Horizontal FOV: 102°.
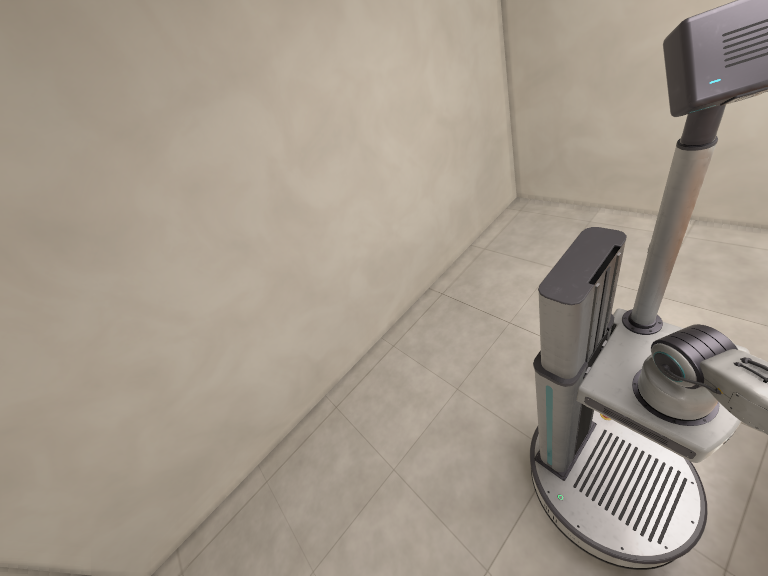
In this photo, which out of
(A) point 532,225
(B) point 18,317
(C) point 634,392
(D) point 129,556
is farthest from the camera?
(A) point 532,225

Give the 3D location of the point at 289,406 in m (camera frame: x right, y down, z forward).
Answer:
(-0.634, 0.794, 2.088)

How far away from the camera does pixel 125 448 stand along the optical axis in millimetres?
1503

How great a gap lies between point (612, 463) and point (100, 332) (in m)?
2.158

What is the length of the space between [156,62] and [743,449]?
2815 mm

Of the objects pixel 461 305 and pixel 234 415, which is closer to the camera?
pixel 234 415

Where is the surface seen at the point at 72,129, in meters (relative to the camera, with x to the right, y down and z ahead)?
(-1.062, -0.541, 1.062)

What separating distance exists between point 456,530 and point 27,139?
2.258 meters

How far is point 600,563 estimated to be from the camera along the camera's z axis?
4.081ft

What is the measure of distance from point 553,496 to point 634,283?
151.2 cm

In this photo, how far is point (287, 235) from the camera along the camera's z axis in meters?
1.688

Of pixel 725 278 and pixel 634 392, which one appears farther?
pixel 725 278

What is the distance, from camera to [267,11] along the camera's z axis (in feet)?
4.295

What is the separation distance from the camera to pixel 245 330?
1708 millimetres

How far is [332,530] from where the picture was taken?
165.4cm

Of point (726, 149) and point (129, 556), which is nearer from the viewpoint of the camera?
point (129, 556)

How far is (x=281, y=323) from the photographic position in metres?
1.841

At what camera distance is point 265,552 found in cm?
169.3

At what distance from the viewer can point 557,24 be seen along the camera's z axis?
6.616 feet

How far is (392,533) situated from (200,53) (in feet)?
7.524

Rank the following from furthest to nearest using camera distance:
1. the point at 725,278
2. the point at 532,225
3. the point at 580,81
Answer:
1. the point at 532,225
2. the point at 580,81
3. the point at 725,278

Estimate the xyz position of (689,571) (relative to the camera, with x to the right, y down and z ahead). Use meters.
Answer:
(1.132, 1.050, 1.154)

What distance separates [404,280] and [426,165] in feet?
2.790
